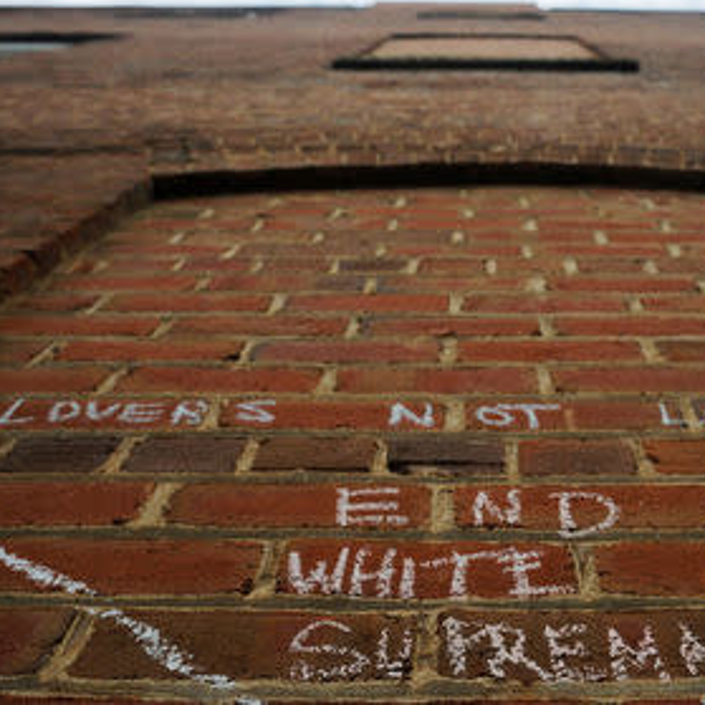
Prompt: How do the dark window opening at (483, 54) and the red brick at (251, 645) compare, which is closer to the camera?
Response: red brick

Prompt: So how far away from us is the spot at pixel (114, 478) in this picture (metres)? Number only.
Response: 0.627

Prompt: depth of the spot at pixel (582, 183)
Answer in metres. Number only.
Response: 1.336

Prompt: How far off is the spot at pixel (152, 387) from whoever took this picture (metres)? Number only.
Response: 0.735

